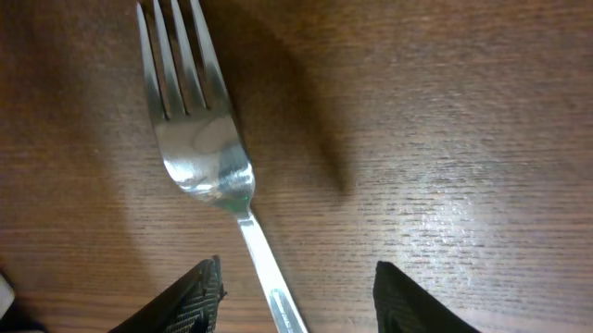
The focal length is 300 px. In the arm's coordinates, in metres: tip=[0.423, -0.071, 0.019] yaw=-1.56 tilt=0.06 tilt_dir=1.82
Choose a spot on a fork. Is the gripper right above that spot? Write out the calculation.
Fork: pixel (207, 161)
Spot straight below the gripper: (297, 223)
Offset right in the image ≈ -0.029 m
Offset up in the image ≈ 0.031 m
Image right, in the arm's axes = (cos(yaw), sin(yaw)) = (cos(-1.56), sin(-1.56)) = (0.011, -1.000)
Image up, in the arm's axes = (-sin(yaw), cos(yaw)) = (1.000, 0.011)
Move = offset right × image right + offset up × image up = -0.029 × (0.011, -1.000) + 0.031 × (1.000, 0.011) = (0.031, 0.029) m
New position = tip + move = (0.423, -0.071) + (0.031, 0.029) = (0.454, -0.042) m
Length of the move = √(0.031² + 0.029²) = 0.042 m
Lined up (within 0.02 m)? 0.042 ≥ 0.02, so no
